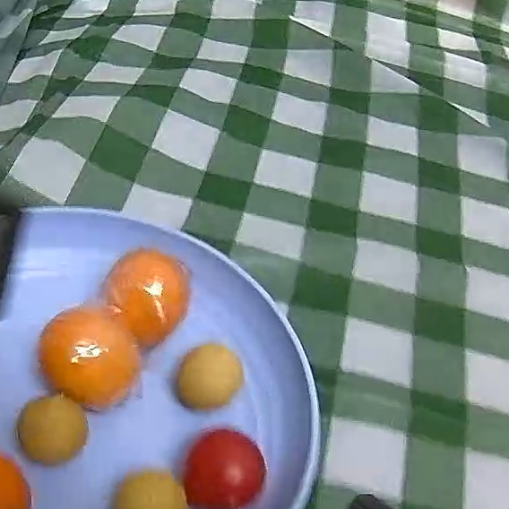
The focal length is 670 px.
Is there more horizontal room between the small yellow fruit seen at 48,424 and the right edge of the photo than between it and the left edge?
Yes.
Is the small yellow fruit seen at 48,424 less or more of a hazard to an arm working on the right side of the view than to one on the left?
Less.
